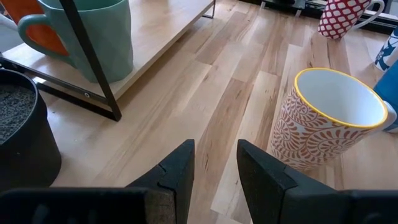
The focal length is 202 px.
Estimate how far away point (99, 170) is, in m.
0.234
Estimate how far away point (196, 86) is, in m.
0.347
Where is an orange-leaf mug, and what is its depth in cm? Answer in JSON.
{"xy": [323, 118], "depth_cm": 17.7}
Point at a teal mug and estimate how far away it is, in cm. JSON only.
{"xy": [93, 31], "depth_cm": 21.1}
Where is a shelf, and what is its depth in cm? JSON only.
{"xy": [161, 37], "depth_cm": 36.0}
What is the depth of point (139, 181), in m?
0.064
